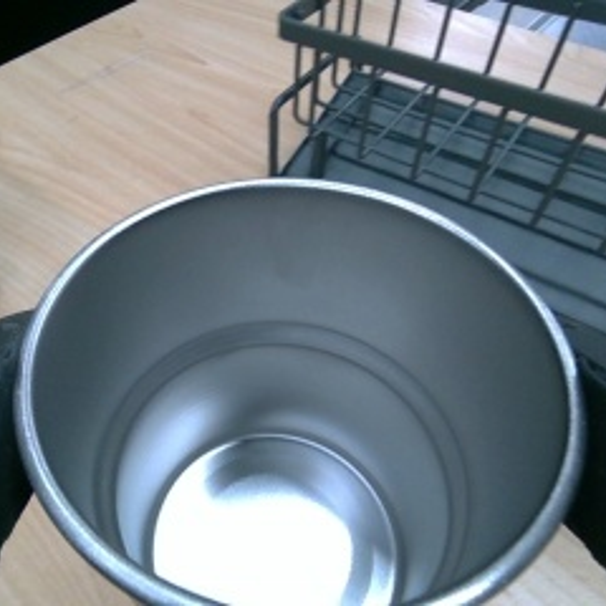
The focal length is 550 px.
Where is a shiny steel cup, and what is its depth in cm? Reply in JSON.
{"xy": [301, 417], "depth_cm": 12.9}
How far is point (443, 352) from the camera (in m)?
0.10
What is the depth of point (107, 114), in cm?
37.8
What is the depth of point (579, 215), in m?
0.26
